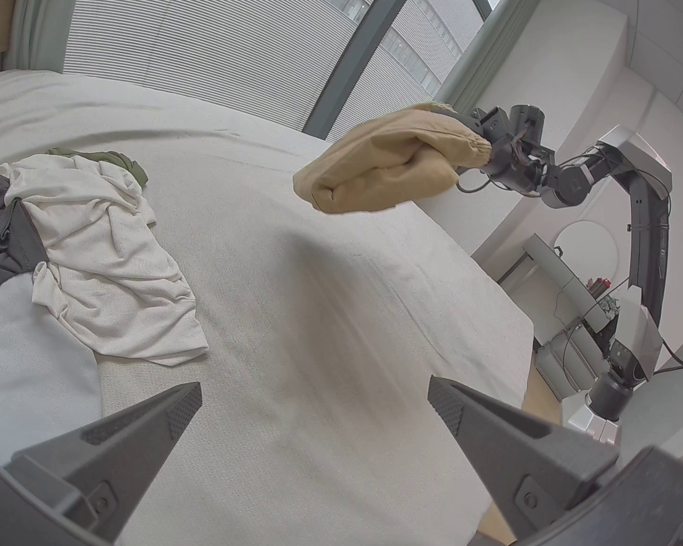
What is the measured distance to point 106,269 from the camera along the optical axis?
151 mm

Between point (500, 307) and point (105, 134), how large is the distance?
118.8 cm

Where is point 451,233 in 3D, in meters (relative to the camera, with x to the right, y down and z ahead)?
(0.907, -0.314, 1.925)

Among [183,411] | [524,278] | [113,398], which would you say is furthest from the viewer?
[524,278]

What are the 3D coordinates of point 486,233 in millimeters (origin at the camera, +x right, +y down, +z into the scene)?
(1141, -298, 1767)

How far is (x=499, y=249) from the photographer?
7.286ft

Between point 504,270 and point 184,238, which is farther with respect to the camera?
point 504,270

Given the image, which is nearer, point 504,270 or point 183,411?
point 183,411

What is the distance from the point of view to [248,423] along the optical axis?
174 mm

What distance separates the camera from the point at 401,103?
145.8 cm

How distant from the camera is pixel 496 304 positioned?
79.6 cm

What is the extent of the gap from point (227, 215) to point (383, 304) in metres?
0.29

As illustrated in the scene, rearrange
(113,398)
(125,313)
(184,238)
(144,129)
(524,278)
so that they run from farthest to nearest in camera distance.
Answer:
(524,278) → (144,129) → (184,238) → (125,313) → (113,398)

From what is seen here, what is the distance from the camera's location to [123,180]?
0.22 m

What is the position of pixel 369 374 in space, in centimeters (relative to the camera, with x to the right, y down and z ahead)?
(3.6, 12.4, 28.8)

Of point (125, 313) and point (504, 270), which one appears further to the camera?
point (504, 270)

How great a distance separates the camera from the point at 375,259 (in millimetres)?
504

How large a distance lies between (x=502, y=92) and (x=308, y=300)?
2304 mm

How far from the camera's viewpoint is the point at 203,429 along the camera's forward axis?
150mm

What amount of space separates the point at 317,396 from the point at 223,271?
17.7 cm

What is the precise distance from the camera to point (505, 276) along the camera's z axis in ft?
7.19

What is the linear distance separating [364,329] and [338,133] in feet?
4.67

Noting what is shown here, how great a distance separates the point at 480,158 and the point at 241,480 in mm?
371
